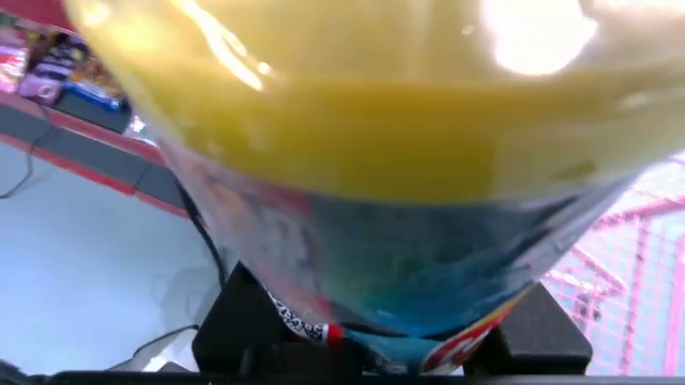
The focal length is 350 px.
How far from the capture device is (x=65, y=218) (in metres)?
1.267

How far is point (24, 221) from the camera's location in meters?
1.258

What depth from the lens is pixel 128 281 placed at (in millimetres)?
1181

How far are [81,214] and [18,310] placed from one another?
1.150ft

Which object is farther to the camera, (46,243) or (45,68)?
(46,243)

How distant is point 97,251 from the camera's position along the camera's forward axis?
1224mm

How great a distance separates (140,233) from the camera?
1.232 m

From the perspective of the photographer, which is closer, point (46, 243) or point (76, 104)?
point (76, 104)

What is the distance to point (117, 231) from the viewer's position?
1.243 metres

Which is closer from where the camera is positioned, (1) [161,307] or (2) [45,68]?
(2) [45,68]

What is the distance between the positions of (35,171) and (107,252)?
454 millimetres

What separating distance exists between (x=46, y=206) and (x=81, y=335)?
500 millimetres

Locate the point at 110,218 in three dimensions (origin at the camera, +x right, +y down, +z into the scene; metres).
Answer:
(-0.831, 0.101, 1.261)

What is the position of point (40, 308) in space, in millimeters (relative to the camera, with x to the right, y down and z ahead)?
(-994, 390, 1153)

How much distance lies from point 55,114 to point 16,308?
0.767m

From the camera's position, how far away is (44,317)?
114.3 centimetres

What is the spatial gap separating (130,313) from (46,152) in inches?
25.04

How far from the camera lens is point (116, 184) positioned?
1160mm

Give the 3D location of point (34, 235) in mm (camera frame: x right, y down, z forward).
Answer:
(-1090, 161, 1243)

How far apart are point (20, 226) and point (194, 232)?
25.48 inches

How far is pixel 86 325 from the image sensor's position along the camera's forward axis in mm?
1134
